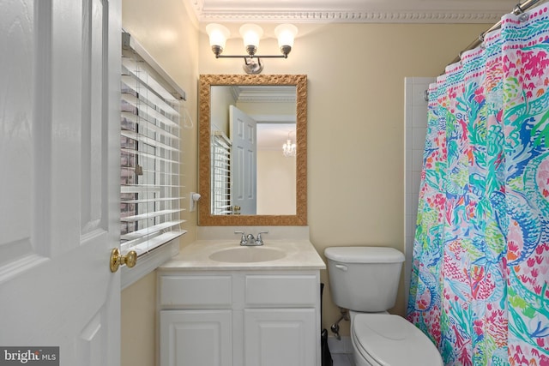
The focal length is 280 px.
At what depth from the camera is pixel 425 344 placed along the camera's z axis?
1322 millimetres

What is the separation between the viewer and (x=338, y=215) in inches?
76.5

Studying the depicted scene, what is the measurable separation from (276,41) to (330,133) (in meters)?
0.75

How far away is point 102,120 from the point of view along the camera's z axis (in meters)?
0.66

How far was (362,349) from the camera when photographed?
131 centimetres

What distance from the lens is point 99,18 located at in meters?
0.65

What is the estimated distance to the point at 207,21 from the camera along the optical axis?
6.34 ft

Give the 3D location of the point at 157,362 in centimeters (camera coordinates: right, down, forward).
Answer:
(-56, 86, 135)

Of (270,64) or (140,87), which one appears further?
(270,64)

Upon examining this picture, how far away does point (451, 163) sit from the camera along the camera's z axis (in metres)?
1.53

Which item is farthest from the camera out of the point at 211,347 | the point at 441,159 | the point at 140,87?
the point at 441,159

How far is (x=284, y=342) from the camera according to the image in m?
1.36

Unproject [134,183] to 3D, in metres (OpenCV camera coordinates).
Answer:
(-0.52, 0.00, 1.03)

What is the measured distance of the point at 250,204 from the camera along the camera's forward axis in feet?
6.36

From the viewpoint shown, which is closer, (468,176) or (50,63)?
(50,63)

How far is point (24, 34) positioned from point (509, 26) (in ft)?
5.03

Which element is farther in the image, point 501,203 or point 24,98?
point 501,203

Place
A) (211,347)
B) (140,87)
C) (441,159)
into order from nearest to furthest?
(140,87) → (211,347) → (441,159)

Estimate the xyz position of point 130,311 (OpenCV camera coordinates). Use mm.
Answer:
(-572, 513, 1114)

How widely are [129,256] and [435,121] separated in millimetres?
1810

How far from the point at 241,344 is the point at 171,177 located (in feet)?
2.92

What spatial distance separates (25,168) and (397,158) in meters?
1.98

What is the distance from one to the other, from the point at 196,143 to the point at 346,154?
1046 millimetres
